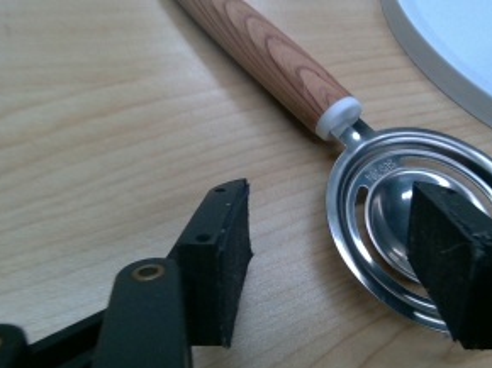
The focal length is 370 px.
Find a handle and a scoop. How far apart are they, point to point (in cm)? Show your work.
Handle: pixel (265, 51), depth ≈ 13.7 cm
Scoop: pixel (392, 156), depth ≈ 12.9 cm
Offset in the image plane ≈ 6.1 cm
Depth offset = 13.7 - 12.9 = 0.8 cm
Distance = √(offset in the image plane² + depth offset²) = √(6.1² + 0.8²) = 6.2 cm
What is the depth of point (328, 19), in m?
0.185
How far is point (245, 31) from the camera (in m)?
0.142
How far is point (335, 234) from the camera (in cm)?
10.8
